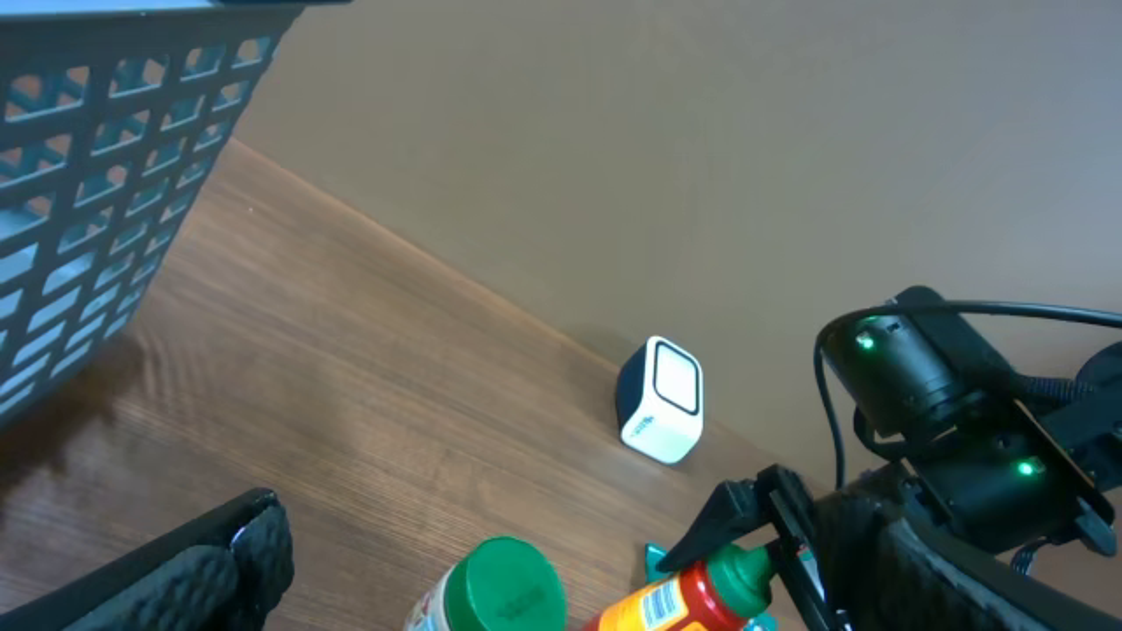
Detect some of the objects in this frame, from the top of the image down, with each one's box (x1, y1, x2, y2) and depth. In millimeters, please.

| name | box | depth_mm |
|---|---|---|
| gray plastic basket | [0, 0, 303, 426] | 187 |
| white cube device | [615, 337, 703, 464] | 643 |

